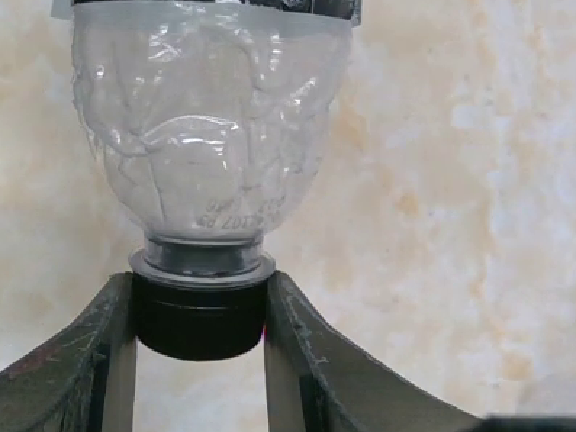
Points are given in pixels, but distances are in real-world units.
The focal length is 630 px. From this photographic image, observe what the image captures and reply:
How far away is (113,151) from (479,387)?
0.884 feet

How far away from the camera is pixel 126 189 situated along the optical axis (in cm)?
11.8

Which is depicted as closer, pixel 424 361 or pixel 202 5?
pixel 202 5

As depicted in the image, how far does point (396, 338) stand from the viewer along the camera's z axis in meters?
0.303

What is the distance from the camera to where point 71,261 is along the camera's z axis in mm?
225

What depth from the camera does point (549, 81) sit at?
1.146 ft

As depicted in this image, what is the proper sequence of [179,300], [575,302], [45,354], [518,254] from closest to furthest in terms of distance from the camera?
[45,354]
[179,300]
[518,254]
[575,302]

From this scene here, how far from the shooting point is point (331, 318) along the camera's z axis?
0.931 feet

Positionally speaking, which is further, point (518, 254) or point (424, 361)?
point (518, 254)

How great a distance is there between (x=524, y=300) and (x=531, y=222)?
0.136ft

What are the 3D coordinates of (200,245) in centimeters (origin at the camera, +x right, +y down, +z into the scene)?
(-1.7, 0.6, 12.3)

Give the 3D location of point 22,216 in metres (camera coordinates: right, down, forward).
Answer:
(-0.095, 0.000, 0.215)

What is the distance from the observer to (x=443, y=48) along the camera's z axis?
1.021ft

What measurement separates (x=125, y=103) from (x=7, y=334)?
0.140 meters

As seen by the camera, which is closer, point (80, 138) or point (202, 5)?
point (202, 5)

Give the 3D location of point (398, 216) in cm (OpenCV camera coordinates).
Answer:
(5.0, 0.0, 30.0)

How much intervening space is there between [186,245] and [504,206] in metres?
0.249

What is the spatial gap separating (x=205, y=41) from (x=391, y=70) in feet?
0.663

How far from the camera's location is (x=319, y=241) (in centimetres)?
27.9

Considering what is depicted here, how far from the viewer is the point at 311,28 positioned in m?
0.111

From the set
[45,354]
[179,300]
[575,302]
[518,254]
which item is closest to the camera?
[45,354]

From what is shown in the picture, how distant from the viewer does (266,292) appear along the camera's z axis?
135 mm

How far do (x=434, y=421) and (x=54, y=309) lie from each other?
0.597ft
